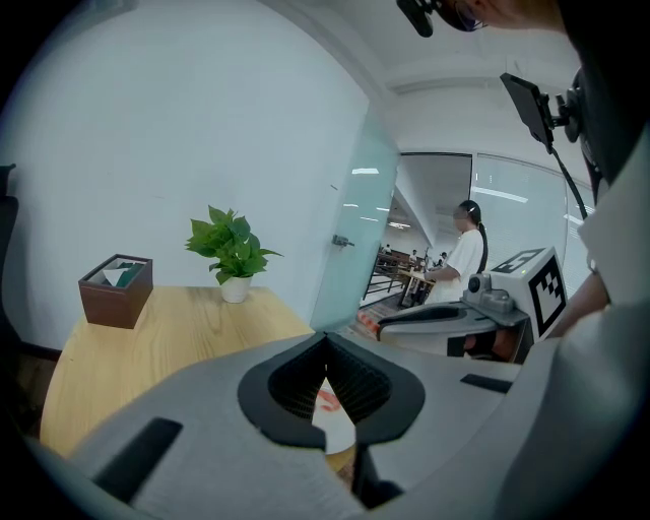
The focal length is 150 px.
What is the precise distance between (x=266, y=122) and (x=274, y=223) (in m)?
0.594

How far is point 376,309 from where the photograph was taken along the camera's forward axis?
2.629 meters

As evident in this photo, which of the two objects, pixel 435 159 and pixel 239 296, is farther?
pixel 435 159

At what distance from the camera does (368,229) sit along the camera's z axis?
1.582m

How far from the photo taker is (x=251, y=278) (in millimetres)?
471

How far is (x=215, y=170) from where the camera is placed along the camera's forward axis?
58.2cm

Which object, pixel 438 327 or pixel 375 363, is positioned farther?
pixel 438 327

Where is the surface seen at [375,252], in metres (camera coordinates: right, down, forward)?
(0.619, -0.071, 1.827)

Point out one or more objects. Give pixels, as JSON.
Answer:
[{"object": "plate", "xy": [339, 429]}, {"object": "shrimp", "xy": [330, 404]}]

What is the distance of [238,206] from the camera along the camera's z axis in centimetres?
71.2

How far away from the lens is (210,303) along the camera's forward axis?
15.73 inches

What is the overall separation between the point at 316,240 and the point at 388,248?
2756mm

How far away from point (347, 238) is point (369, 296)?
1.912 metres

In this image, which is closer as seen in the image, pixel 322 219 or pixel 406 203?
pixel 322 219

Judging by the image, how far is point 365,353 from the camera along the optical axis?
7.4 cm

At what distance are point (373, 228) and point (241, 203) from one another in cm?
134.7

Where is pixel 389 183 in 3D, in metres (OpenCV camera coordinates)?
(0.780, -0.906, 1.665)

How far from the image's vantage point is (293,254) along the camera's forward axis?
1028mm
